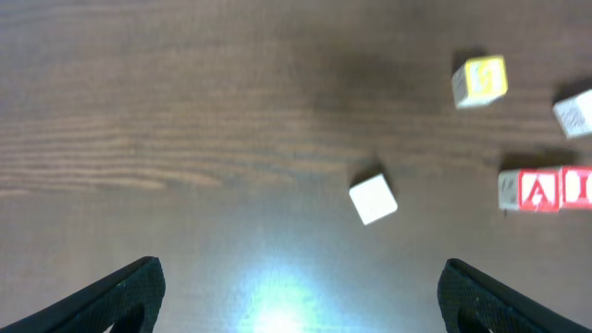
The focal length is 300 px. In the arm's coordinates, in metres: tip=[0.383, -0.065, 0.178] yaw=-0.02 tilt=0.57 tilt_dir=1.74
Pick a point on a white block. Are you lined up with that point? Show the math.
White block: at (572, 110)
Going straight down, the gripper lands at: (320, 223)
Gap right in the image ~ 0.203 m
Gap up in the image ~ 0.096 m
Image right, in the arm's axes = (cos(yaw), sin(yaw)) = (cos(-0.02), sin(-0.02)) = (1.000, -0.020)
Image up, in the arm's axes = (-sin(yaw), cos(yaw)) = (0.020, 1.000)
Move = gap right * image right + gap up * image up = 0.203 * (1.000, -0.020) + 0.096 * (0.020, 1.000) = (0.205, 0.092) m
Goal = tip + move = (0.383, -0.065) + (0.205, 0.092) = (0.588, 0.027) m
Length of the move = sqrt(0.205**2 + 0.092**2) = 0.225 m
Lined up (within 0.02 m)? 0.225 >= 0.02, so no
